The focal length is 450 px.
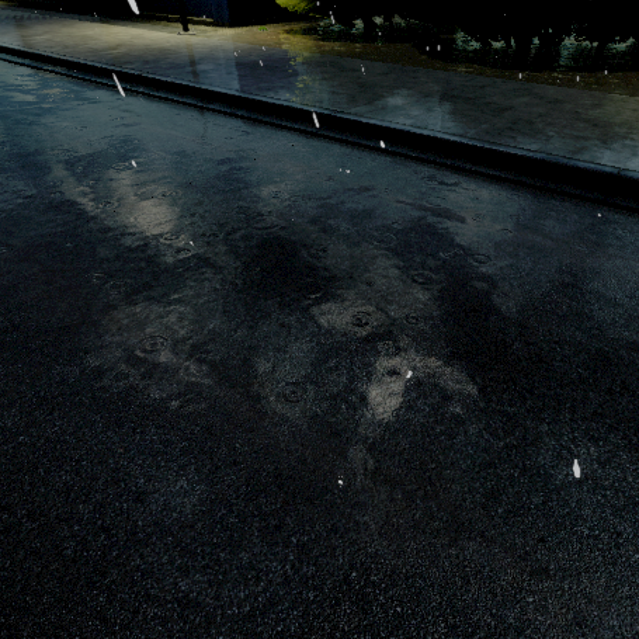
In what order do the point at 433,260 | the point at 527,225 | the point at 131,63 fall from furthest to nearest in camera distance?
1. the point at 131,63
2. the point at 527,225
3. the point at 433,260

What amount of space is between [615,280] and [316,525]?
3.82m

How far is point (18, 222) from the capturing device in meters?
5.57

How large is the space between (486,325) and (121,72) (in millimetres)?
11555

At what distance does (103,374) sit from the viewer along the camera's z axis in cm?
348

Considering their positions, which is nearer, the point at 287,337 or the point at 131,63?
the point at 287,337

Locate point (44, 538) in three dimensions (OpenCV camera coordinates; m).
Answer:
(-1.47, 1.18, 2.48)

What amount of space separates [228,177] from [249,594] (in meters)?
5.66

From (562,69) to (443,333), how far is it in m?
13.0

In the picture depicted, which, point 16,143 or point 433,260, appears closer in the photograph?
point 433,260

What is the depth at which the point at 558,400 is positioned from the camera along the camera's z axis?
10.1 ft

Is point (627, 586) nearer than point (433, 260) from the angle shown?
Yes

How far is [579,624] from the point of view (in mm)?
1994

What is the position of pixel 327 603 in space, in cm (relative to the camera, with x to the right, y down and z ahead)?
(5, 138, 214)

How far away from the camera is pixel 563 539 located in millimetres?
2311

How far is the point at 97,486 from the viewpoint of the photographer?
2.72 m

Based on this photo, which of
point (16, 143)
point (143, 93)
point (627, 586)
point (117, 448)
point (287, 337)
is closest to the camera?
point (627, 586)

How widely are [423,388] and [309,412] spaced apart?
2.80ft

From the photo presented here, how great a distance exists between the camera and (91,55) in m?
13.4

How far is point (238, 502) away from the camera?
102 inches

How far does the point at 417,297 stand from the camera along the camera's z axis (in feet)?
13.7

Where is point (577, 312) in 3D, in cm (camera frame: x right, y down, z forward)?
(234, -6, 390)

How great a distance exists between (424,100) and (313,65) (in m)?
4.50
